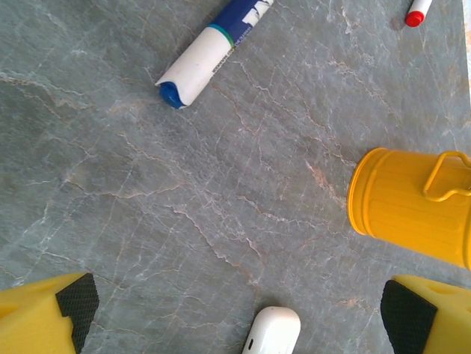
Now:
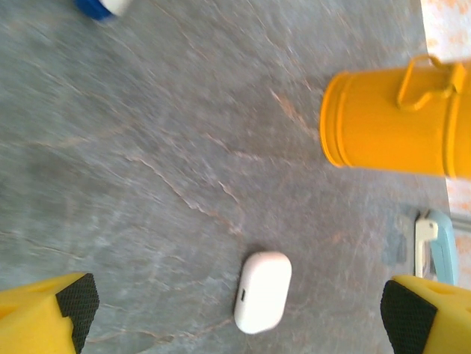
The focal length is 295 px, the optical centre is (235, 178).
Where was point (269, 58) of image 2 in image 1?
[309, 133]
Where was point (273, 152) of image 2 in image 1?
[299, 215]
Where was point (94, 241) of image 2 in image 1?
[135, 276]
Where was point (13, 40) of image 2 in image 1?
[111, 118]
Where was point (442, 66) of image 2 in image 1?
[470, 166]
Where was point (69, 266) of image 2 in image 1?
[112, 293]
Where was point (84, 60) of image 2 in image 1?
[157, 133]
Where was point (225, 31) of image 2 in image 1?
[273, 111]
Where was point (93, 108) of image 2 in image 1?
[156, 170]
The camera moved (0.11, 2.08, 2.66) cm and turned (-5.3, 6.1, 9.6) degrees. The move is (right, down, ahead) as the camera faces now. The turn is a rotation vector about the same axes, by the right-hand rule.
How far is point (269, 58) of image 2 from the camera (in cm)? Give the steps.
Same point in image 1: (309, 133)
Lens distortion: small
With the camera's turn undone = (309, 133) rotated by (5.3, -6.1, -9.6) degrees = (267, 97)
Disparity in y = 97 - 58 = 39 px
Pixels from centre = 97 - 178 = -81 px
Depth = (focal length * move down - pixels from centre * move ahead) / disparity = (295 * 2.08 - (-81) * 2.66) / 39 = (613.6 - (-215.46)) / 39 = 829.06 / 39 = 21.3 cm
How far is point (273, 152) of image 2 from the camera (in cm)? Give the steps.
Same point in image 1: (299, 215)
Lens distortion: small
With the camera's turn undone = (299, 215) rotated by (5.3, -6.1, -9.6) degrees = (269, 179)
Disparity in y = 179 - 152 = 27 px
Pixels from centre = 179 - 178 = 1 px
Depth = (focal length * move down - pixels from centre * move ahead) / disparity = (295 * 2.08 - 1 * 2.66) / 27 = (613.6 - 2.66) / 27 = 610.94 / 27 = 22.6 cm
